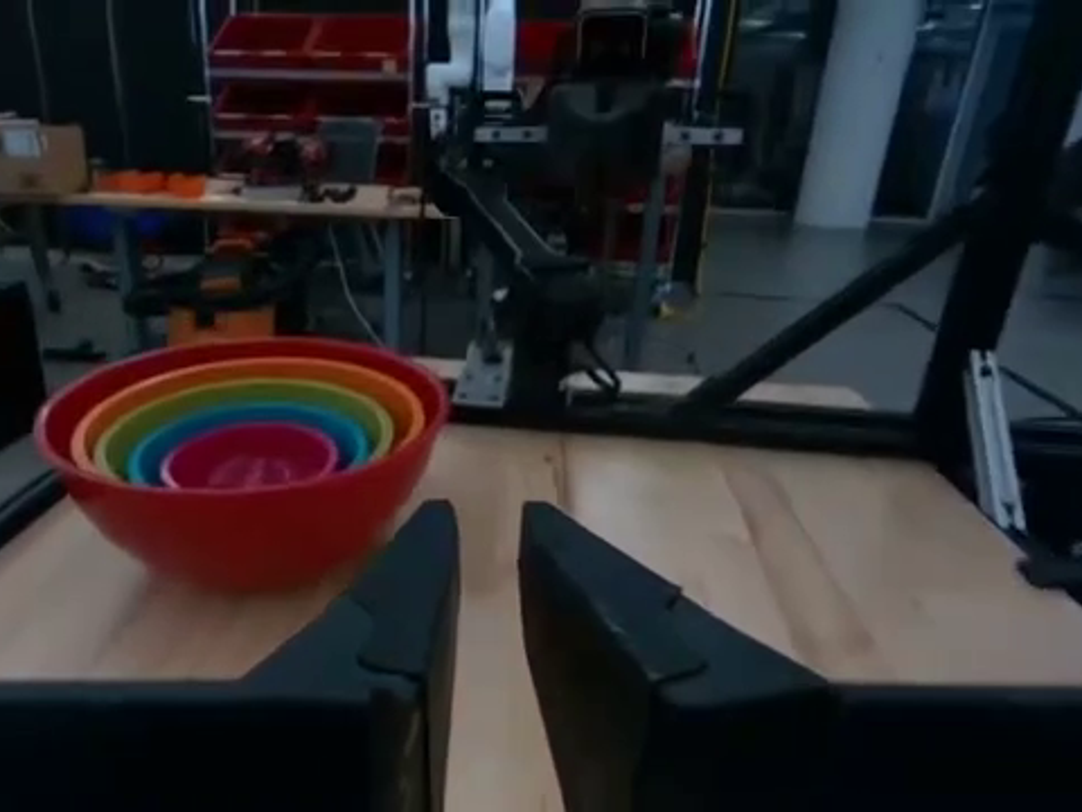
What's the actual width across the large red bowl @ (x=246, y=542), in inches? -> That'd be about 8.1 inches.
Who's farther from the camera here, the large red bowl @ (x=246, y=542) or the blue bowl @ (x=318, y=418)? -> The blue bowl is the more distant one.
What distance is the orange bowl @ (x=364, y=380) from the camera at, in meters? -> The depth is 0.549 meters.
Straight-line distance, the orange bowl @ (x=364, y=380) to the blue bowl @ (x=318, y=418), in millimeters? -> Estimated: 44 millimeters.
